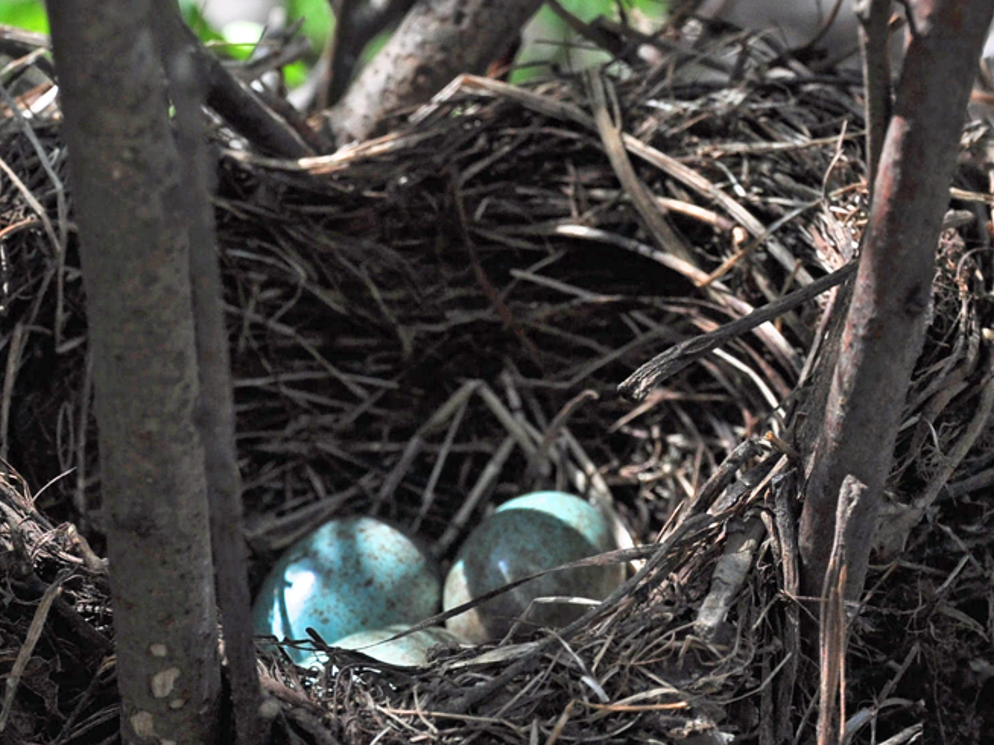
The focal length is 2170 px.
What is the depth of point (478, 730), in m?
0.24
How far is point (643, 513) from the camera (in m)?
0.33
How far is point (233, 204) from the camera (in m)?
0.32
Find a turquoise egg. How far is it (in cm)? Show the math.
Pixel: (344, 584)
Edges: (254, 610), (427, 560)
Size in pixels = √((427 - 254)² + (610 - 560)²) = 180 px
Real size ≈ 2.5 cm
Distance from the camera = focal length × real size / size in pixels = 2170 × 2.5 / 180 = 30.1 cm
